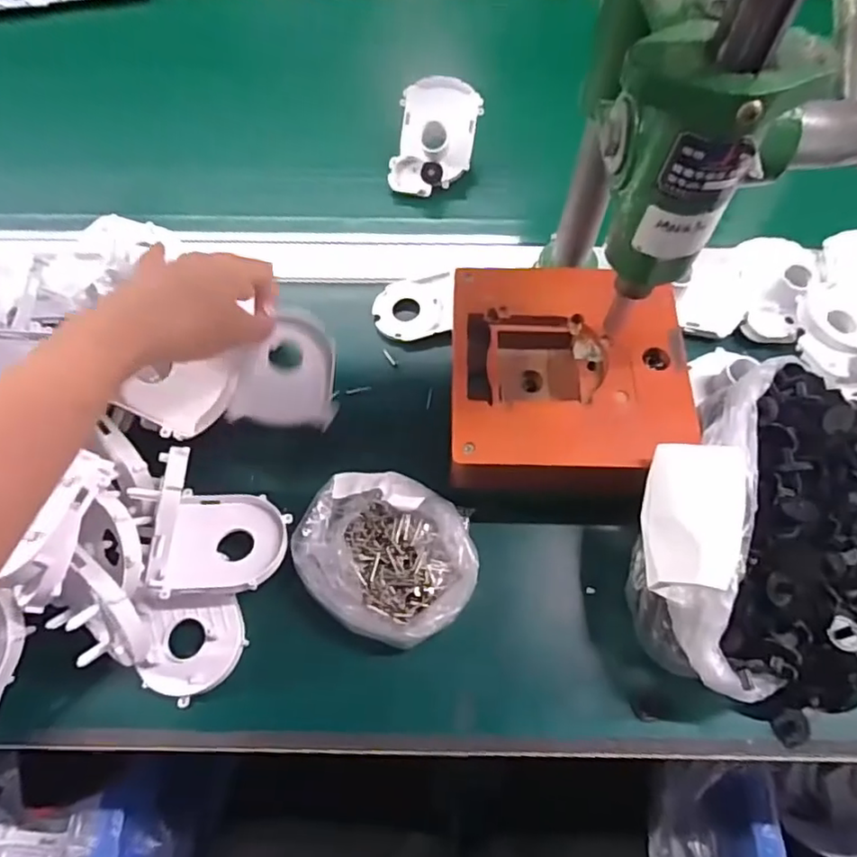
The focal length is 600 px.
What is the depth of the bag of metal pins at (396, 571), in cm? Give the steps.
Endpoints: (291, 557), (478, 557)
Physical size ≈ 12.0 cm
Size in the image = 478 - 291 = 187 px
Distance = focal length · physical size / size in the image = 600 · 12.0 / 187 = 38.5 cm
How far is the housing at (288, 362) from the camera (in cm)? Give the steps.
Endpoints: (281, 309), (281, 427)
Physical size ≈ 8.1 cm
Size in the image = 427 - 309 = 118 px
Distance = focal length · physical size / size in the image = 600 · 8.1 / 118 = 41.2 cm
